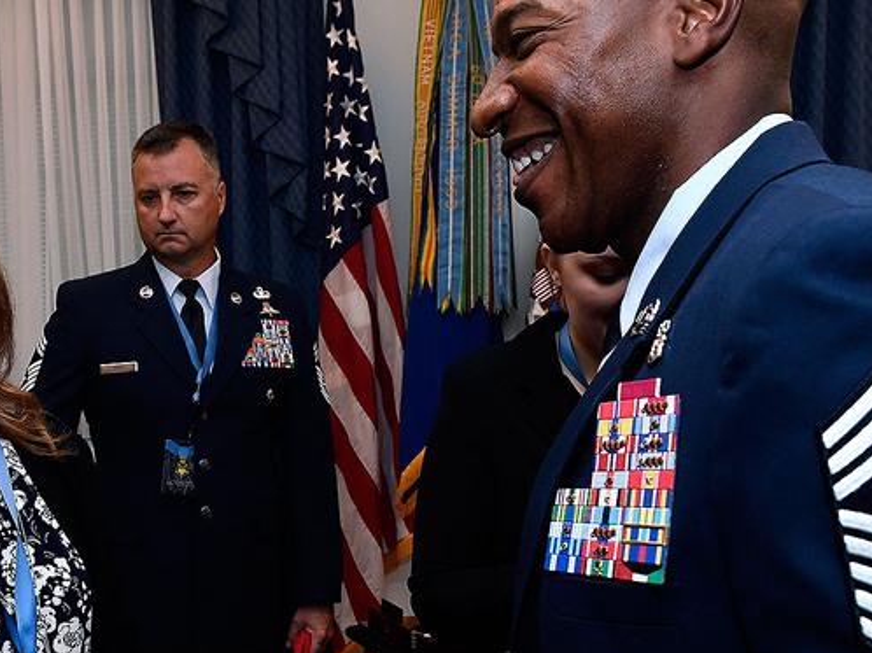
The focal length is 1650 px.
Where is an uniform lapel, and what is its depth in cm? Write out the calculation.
Location: (664, 294)
Edge pixels: (510, 638), (794, 123)
Span in the image = √((794 - 510)² + (638 - 123)²) = 588 px
Physical span ≈ 34.6 cm
Distance = focal length · physical span / span in the image = 1650 · 34.6 / 588 = 97.1 cm
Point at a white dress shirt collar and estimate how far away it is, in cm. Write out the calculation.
Location: (685, 214)
Edge pixels: (620, 331), (769, 114)
Span in the image = √((769 - 620)² + (331 - 114)²) = 263 px
Physical span ≈ 16.0 cm
Distance = focal length · physical span / span in the image = 1650 · 16.0 / 263 = 100.4 cm
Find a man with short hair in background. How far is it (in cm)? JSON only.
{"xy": [205, 468], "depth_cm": 266.5}
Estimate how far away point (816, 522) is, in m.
0.839
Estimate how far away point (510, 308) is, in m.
3.119
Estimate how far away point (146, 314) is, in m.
2.677
